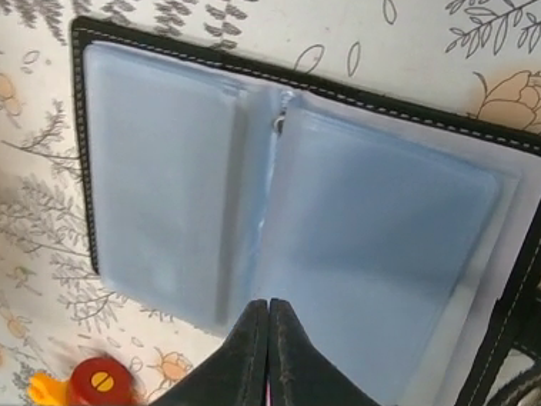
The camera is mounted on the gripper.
[request] Determine the distance from pixel x=488, y=49 to pixel x=30, y=63. I need it in cm. No need to be exact.
[reply] My estimate is 16 cm.
[request] What distance is there between pixel x=483, y=298 and pixel x=119, y=336? I need it in cm. No need to be exact.
[reply] Around 17 cm, point to point.
[request] Pick the farther one: pixel x=30, y=63 or pixel x=301, y=57.
[reply] Pixel x=30, y=63 is farther.
[request] Tell me the distance from the camera to pixel x=119, y=336. I need it in cm. No need to be exact.
[reply] About 25 cm from the camera.
[request] What's the range from the camera to pixel x=488, y=49? I need it in cm. No need to be exact.
[reply] About 13 cm.
[request] From the viewpoint of this shot, is pixel x=368, y=86 under 9 cm away? Answer yes or no.
[reply] no
[request] Is it the case that pixel x=294, y=290 lies farther from the camera than pixel x=483, y=298? Answer yes or no.
[reply] yes
